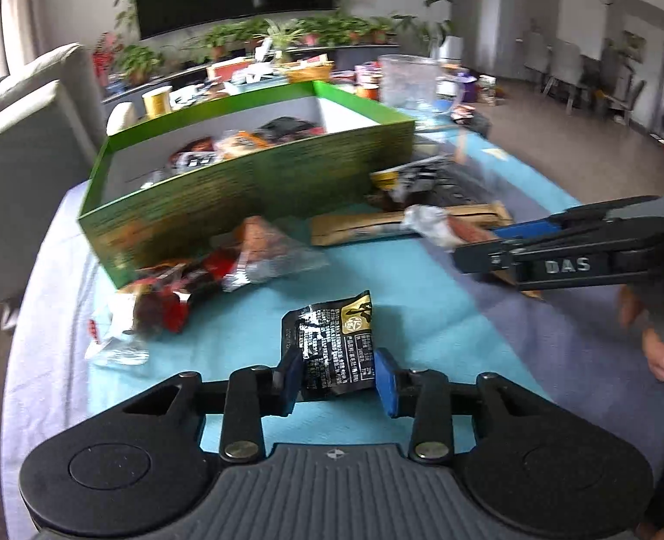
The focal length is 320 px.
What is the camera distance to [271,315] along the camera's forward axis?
0.192m

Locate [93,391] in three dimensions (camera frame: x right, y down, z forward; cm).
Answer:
(-14.7, 7.3, 14.9)

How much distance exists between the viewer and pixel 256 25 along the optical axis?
74.27 inches

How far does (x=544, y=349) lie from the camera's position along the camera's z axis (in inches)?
6.48

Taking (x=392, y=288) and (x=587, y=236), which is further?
(x=392, y=288)

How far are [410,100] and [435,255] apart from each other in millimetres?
264

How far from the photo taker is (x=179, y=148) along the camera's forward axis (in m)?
0.349

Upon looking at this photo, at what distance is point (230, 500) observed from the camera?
0.043 meters

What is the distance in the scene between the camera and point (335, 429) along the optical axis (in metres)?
0.141

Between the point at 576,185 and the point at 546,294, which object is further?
the point at 576,185

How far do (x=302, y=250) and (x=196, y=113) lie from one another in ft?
0.893

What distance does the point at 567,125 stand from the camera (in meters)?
2.384

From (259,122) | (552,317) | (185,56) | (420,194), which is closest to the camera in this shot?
(552,317)

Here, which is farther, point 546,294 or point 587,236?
point 546,294

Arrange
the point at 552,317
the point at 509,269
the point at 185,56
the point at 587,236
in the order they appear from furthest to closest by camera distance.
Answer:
the point at 185,56 > the point at 552,317 > the point at 509,269 > the point at 587,236

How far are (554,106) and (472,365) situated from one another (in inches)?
168.88

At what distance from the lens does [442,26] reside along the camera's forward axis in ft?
7.619

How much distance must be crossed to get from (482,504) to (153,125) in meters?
0.420

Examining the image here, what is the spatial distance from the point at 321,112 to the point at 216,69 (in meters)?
0.978

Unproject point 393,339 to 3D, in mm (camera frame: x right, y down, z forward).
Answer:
(35, 39, 178)

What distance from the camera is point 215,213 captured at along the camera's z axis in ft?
0.713

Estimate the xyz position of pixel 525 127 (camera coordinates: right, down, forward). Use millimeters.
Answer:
(1569, -1173, 2121)

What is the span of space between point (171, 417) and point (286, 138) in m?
0.248
